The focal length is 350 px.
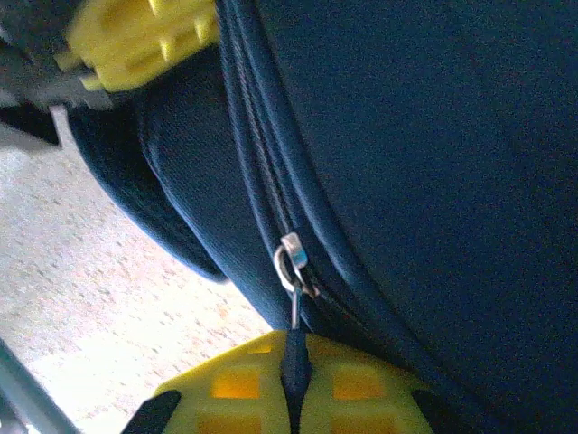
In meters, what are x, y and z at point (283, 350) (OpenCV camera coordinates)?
(-0.002, 0.029, 0.079)

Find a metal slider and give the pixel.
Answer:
[291,260]

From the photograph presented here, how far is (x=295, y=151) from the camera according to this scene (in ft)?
0.235

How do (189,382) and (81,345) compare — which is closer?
(189,382)

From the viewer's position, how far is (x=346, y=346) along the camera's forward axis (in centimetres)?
8.1

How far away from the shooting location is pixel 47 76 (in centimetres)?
6.2

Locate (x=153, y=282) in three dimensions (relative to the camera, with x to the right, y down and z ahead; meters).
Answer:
(-0.077, 0.035, 0.198)

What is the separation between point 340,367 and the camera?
7.1 cm

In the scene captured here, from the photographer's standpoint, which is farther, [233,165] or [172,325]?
[172,325]

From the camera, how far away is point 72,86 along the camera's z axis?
0.229 feet

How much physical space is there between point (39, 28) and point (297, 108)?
0.043 m

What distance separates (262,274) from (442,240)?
4.4 centimetres

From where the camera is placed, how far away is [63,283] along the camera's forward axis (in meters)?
0.236

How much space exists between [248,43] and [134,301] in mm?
181

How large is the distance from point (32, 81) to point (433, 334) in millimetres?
90

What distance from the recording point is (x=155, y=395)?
0.206ft

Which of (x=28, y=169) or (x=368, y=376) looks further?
(x=28, y=169)

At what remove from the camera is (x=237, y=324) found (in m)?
0.176
